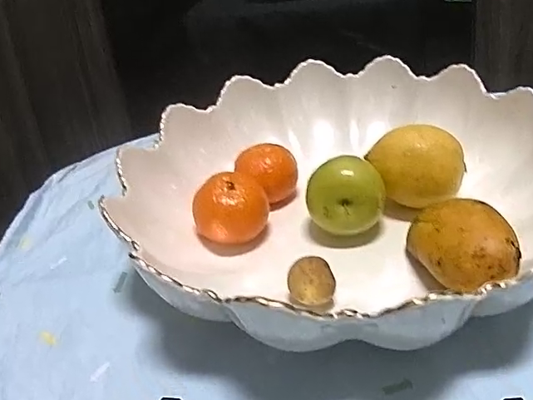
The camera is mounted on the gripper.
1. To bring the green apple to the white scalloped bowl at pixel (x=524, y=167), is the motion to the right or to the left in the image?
right
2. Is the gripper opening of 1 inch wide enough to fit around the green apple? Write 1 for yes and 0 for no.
0
